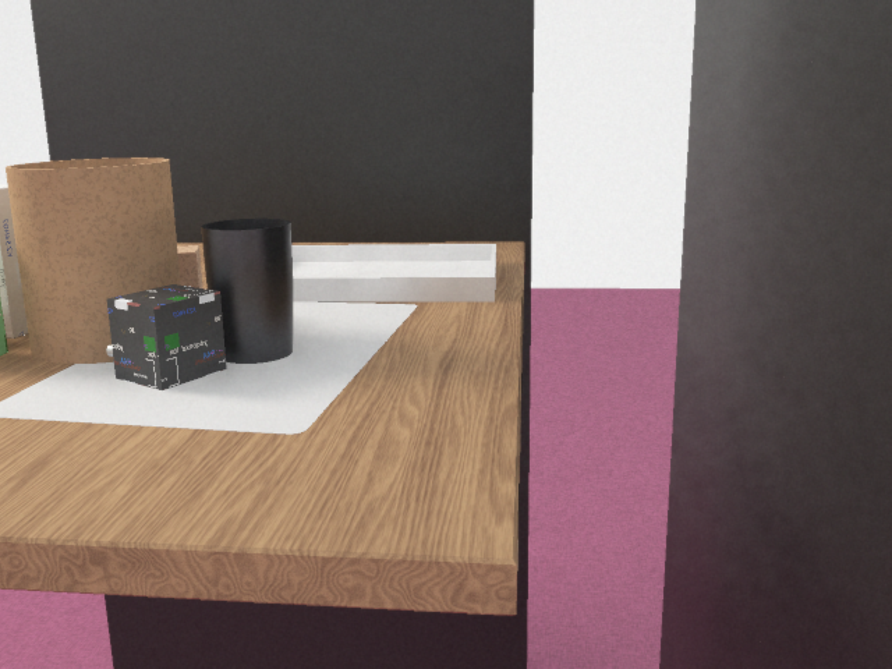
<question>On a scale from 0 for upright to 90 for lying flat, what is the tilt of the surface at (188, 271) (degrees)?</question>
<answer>0</answer>
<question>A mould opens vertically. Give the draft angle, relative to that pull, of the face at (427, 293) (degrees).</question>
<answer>0</answer>
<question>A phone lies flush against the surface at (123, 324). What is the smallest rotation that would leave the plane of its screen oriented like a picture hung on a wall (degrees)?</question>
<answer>0</answer>
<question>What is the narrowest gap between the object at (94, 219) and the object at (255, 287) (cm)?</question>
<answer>4</answer>
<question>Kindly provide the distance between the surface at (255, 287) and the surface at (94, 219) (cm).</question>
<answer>14</answer>
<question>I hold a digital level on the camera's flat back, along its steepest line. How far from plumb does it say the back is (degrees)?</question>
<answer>15</answer>
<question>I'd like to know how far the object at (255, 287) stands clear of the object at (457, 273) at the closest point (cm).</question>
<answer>16</answer>
